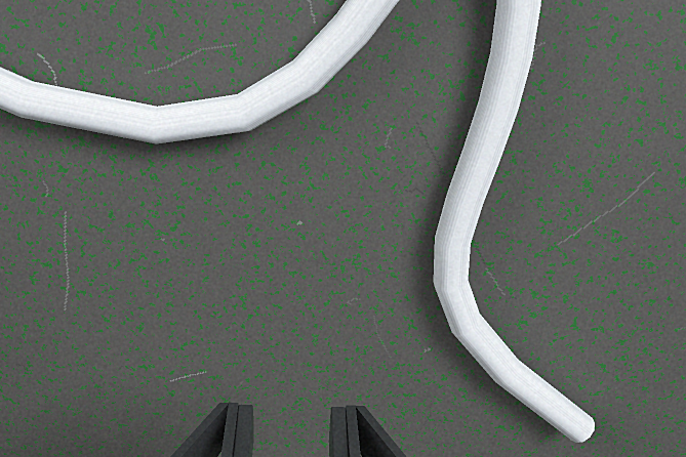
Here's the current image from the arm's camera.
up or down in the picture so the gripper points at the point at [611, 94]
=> Up.
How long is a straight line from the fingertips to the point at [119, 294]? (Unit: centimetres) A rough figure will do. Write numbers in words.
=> Five centimetres.
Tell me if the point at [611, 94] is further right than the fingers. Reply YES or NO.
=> YES.
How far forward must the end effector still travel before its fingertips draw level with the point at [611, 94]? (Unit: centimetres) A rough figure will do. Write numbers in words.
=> Four centimetres.
